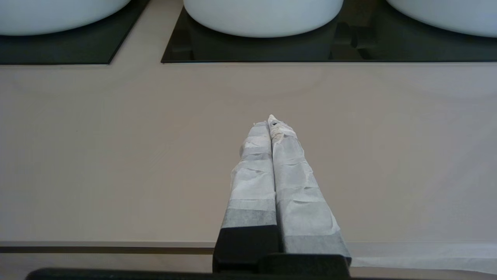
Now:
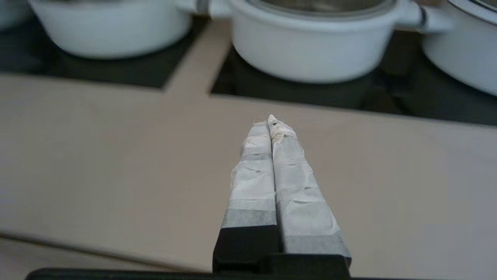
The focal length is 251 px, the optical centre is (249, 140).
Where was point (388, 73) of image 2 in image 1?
[352, 22]
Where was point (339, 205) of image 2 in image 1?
[318, 156]
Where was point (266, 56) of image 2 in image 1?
[221, 13]
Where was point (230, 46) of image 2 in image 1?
[182, 8]
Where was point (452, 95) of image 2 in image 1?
[417, 36]
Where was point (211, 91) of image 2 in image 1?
[166, 59]
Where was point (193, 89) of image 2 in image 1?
[146, 60]
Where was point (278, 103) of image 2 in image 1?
[242, 62]
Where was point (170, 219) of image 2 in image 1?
[132, 199]
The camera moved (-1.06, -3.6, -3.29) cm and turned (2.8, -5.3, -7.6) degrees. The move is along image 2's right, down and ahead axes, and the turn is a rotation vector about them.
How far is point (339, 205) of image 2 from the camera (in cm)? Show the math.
Same point in image 1: (318, 156)
Lens distortion: small
With the camera's turn undone = (318, 156) rotated by (-2.8, 5.3, 7.6) degrees = (340, 180)
Parallax in y = 180 - 205 = -25 px
Pixels from centre = 180 - 140 = 40 px
Depth = (focal length · move down - pixels from centre · move ahead) / parallax = (251 · (-3.6) - 40 · (-3.29)) / (-25) = (-903.6 - (-131.6)) / (-25) = -772 / (-25) = 30.9 cm
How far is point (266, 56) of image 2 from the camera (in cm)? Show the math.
Same point in image 1: (221, 13)
Lens distortion: small
With the camera's turn undone = (221, 13) rotated by (-2.8, 5.3, 7.6) degrees = (260, 27)
Parallax in y = 27 - 56 = -29 px
Pixels from centre = 27 - 140 = -113 px
Depth = (focal length · move down - pixels from centre · move ahead) / parallax = (251 · (-3.6) - (-113) · (-3.29)) / (-29) = (-903.6 - 371.77) / (-29) = -1275.37 / (-29) = 44.0 cm
